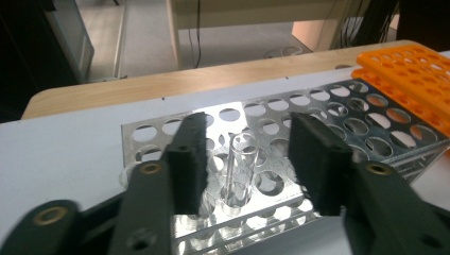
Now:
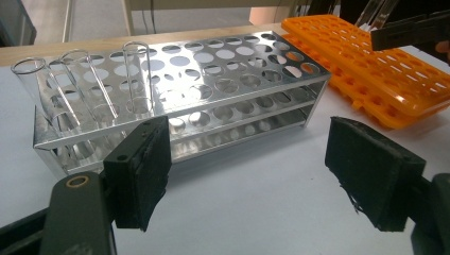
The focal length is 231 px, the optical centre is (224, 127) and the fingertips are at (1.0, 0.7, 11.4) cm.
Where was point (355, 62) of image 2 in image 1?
out of view
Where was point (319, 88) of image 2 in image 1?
[433, 157]
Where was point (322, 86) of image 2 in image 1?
[437, 156]
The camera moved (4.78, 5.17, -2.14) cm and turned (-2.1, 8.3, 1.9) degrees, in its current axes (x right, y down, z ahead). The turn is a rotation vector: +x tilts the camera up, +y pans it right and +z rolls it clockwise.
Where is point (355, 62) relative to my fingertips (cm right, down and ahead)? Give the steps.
In image 1: out of view, so can't triangulate
Depth by eye ~ 30.3 cm
Right of the camera ~ 17.2 cm
Down from the camera ~ -8.7 cm
Offset = (right, down, depth) - fingertips = (17.2, -8.7, 30.3) - (1.0, 0.7, 11.4) = (16.2, -9.4, 18.9) cm
If I closed now, would that point be between the fingertips? no
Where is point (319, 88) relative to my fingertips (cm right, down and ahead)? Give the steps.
In image 1: (433, 157)
Lens distortion: small
Corrected for the turn = (433, 157) rotated by (2.1, -8.3, -1.9) degrees = (379, 140)
Parallax in x = 379 - 319 = 60 px
Pixels from centre = 379 - 224 = 155 px
Depth = (focal length * move right - pixels from centre * move ahead) / parallax = (231 * 4.78 - 155 * (-2.14)) / 60 = (1104.18 - (-331.7)) / 60 = 1435.88 / 60 = 23.9 cm
Right of the camera = (x - centre x) * depth / focal length = (319 - 224) * 23.9 / 231 = 9.8 cm
Down from the camera = (y - centre y) * depth / focal length = (88 - 127) * 23.9 / 231 = -4.0 cm
Offset = (right, down, depth) - fingertips = (9.8, -4.0, 23.9) - (1.0, 0.7, 11.4) = (8.8, -4.7, 12.5) cm
If I closed now, would that point be between the fingertips? no
